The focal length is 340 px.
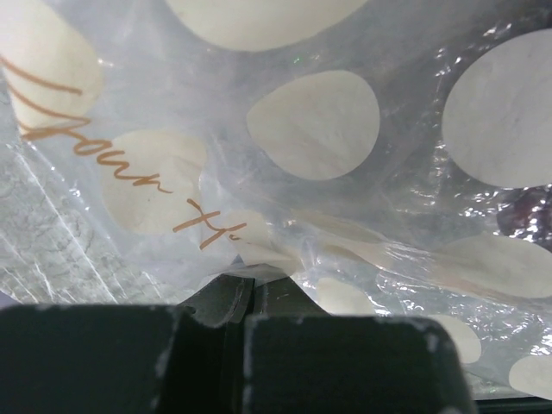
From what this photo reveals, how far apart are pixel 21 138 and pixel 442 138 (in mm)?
189

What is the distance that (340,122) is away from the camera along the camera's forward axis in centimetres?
13.6

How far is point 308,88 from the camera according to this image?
0.129 metres

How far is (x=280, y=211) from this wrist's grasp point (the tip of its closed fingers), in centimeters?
2.5

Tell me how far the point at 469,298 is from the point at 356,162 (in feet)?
0.380

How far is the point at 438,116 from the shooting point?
5.10 inches

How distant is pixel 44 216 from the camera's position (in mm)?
192

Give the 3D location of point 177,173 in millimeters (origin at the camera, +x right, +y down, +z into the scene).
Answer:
(-47, -17, 161)

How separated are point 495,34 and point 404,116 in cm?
3.7

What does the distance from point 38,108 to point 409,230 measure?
180 millimetres

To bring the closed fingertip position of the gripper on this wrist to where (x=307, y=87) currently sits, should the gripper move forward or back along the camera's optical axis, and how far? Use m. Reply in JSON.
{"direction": "back", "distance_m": 0.020}

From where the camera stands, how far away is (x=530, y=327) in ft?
0.654

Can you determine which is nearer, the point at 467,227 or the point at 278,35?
the point at 278,35

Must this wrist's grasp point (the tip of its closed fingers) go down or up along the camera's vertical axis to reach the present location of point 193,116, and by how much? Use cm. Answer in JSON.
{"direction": "up", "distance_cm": 5.7}

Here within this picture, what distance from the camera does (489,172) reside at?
140mm

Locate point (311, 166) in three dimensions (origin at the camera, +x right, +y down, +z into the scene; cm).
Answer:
(1.6, -1.9, 15.1)

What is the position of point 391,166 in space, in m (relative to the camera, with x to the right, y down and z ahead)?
(0.051, -0.019, 0.146)

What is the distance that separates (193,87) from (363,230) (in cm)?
10.4

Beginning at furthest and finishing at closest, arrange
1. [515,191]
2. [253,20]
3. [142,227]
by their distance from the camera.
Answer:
[142,227] > [515,191] > [253,20]

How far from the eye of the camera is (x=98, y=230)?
0.191m

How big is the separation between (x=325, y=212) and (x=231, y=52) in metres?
0.085

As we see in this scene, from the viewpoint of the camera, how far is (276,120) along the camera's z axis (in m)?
0.139

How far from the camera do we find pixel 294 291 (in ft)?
0.297

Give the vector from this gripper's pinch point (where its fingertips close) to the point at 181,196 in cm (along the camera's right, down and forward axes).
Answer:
(-4.0, -2.4, 1.8)

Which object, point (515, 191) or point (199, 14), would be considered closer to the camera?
point (199, 14)

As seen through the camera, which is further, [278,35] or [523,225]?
[523,225]

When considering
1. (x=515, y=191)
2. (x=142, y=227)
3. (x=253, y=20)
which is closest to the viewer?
(x=253, y=20)
